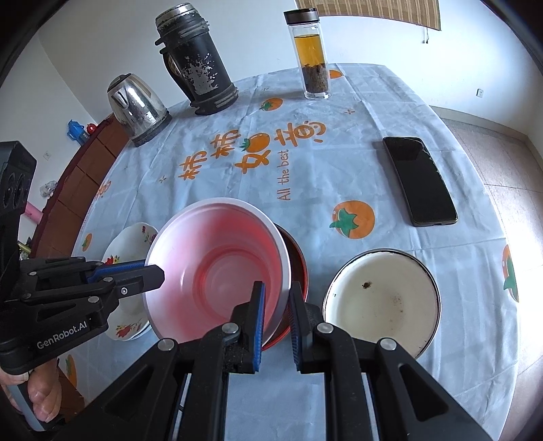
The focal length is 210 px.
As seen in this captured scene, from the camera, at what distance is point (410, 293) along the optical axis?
0.544ft

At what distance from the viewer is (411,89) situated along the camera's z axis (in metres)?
0.35

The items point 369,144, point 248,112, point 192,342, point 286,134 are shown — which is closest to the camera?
point 192,342

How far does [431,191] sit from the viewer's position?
0.22 meters

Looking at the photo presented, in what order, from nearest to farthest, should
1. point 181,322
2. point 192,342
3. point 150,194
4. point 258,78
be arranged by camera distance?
point 192,342, point 181,322, point 150,194, point 258,78

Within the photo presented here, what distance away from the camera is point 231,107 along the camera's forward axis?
0.46 m

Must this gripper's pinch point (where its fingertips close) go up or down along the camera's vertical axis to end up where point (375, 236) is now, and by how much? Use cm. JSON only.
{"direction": "up", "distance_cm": 3.2}

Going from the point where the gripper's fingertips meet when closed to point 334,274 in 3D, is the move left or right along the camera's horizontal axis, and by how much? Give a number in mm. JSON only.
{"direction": "right", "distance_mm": 64}

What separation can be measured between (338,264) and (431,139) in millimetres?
294

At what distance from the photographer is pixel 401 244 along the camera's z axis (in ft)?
0.68

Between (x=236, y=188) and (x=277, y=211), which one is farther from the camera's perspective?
(x=236, y=188)

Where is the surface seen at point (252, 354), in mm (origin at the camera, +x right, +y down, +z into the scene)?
(-8, 45, 68)

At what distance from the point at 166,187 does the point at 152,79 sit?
6.464ft

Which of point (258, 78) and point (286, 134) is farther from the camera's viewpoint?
point (258, 78)

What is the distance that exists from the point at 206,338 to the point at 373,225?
0.717 feet

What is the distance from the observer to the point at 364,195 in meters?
0.25

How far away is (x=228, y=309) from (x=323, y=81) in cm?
45.2

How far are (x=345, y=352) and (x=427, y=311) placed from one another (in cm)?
13.5

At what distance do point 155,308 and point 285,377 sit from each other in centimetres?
14.1

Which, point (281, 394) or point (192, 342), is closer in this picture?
point (192, 342)

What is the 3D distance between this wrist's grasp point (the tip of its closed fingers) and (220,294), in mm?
65

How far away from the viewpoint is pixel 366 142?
0.29 meters

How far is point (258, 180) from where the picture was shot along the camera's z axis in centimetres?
30.3

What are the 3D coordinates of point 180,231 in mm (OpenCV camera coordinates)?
(-75, -2, 157)

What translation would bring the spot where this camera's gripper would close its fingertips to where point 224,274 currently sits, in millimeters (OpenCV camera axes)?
(-44, 0, 46)

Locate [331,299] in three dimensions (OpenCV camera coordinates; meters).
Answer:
(0.049, 0.056, 0.168)

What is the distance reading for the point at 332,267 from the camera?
21.7 cm
